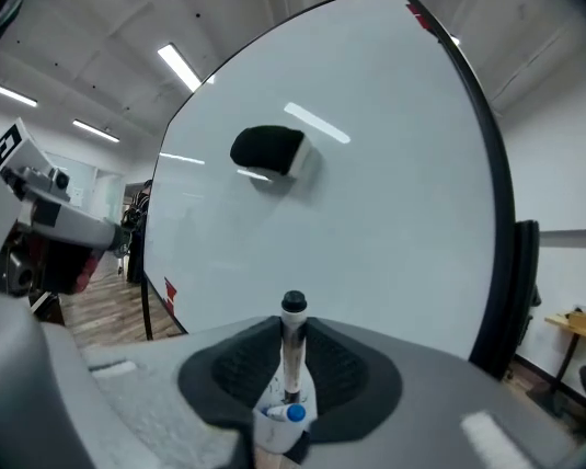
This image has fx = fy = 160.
[request] Less than 8.6 cm from the camera: is that where the surface at (x=332, y=164) is? Yes or no?
[reply] No.
[request] Where along the depth axis is the whiteboard at (x=381, y=197), counting from the camera?
[reply] 14.1 cm.
[request] Tell me how far into the scene the surface at (x=337, y=95) sits, measured from the camera.
[reply] 17.1 cm.
[request] Check the photo: how much farther is the surface at (x=229, y=103) than the surface at (x=318, y=106)?
[reply] 13.9 cm.
[request] Can you estimate how far the whiteboard at (x=381, y=197) is from the surface at (x=310, y=287)?
[reply] 11.7 cm.
